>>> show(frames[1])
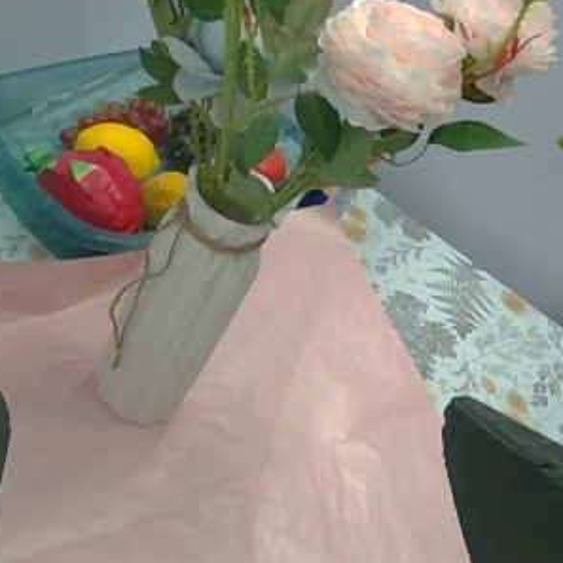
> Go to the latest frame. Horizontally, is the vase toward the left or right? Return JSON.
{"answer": "left"}
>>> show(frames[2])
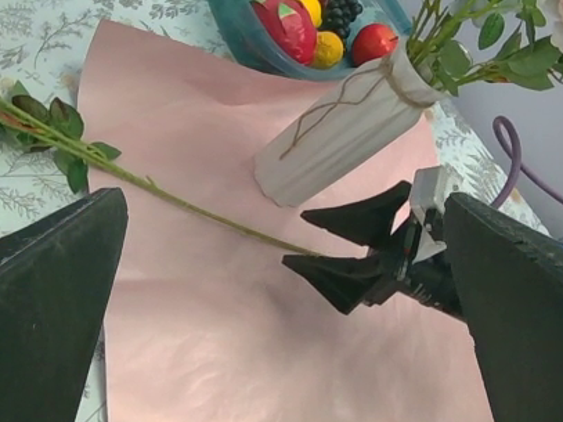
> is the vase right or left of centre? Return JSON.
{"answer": "right"}
